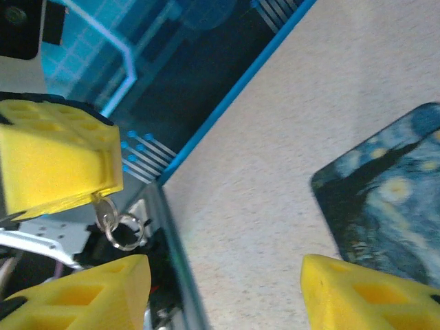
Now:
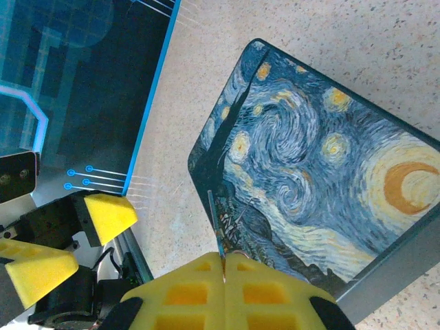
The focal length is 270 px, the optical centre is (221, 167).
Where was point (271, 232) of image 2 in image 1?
[427, 277]
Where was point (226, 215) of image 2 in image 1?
[362, 243]
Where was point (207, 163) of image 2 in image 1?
[341, 188]
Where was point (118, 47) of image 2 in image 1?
[222, 40]
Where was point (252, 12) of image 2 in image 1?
[389, 66]
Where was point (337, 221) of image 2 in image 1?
out of view
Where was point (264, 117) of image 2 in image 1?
[437, 175]
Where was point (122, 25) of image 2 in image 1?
[234, 23]
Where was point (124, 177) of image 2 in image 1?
[173, 157]
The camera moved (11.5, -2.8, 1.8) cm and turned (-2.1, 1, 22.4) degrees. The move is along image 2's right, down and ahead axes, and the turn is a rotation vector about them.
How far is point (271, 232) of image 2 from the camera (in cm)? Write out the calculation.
Match in image 1: (427, 277)
Lens distortion: small
Corrected for the turn = (427, 277) rotated by (2.1, -1, -22.4) degrees = (442, 181)
Parallax in x = 442 − 271 = 171 px
Pixels from centre = 442 − 221 = 221 px
Depth = (focal length × move right − pixels from centre × move ahead) ÷ parallax = (270 × 11.5 − 221 × 1.8) ÷ 171 = (3105 − 397.8) ÷ 171 = 2707.2 ÷ 171 = 15.8 cm
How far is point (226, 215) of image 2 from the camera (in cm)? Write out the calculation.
Match in image 1: (362, 243)
Lens distortion: small
Corrected for the turn = (362, 243) rotated by (2.1, -1, -22.4) degrees = (371, 175)
Parallax in x = 371 − 226 = 145 px
Pixels from centre = 371 − 221 = 150 px
Depth = (focal length × move right − pixels from centre × move ahead) ÷ parallax = (270 × 11.5 − 150 × 1.8) ÷ 145 = (3105 − 270) ÷ 145 = 2835 ÷ 145 = 19.6 cm
